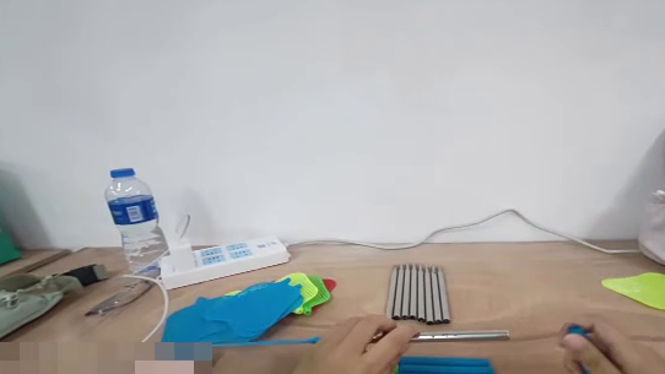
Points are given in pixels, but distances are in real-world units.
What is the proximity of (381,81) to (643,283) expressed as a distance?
558 millimetres

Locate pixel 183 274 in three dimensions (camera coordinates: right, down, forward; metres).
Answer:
(-0.225, 0.178, 0.654)

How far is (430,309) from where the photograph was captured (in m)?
0.497

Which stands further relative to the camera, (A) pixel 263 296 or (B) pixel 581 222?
(B) pixel 581 222

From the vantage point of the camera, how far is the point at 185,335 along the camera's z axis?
0.503 m

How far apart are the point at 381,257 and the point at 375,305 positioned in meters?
0.162

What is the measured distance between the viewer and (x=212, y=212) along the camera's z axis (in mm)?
799

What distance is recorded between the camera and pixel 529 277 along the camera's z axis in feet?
1.826

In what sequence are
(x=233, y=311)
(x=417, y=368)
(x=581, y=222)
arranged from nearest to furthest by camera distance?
1. (x=417, y=368)
2. (x=233, y=311)
3. (x=581, y=222)

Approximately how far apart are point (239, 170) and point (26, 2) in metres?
0.463

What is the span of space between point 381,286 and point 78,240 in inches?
27.01

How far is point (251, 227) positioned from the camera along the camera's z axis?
79.5cm

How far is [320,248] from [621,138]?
0.591m

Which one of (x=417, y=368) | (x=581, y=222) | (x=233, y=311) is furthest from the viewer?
(x=581, y=222)

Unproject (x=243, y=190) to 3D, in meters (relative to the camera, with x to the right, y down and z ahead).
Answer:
(-0.159, 0.008, 0.759)

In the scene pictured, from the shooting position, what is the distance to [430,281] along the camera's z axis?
0.577 meters

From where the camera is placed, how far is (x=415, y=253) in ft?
2.245

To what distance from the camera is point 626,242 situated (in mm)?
641

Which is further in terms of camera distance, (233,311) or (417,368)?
(233,311)

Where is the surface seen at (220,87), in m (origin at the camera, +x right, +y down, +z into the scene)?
(-0.182, -0.222, 0.681)

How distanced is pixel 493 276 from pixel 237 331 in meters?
0.366

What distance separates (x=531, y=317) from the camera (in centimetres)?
45.5
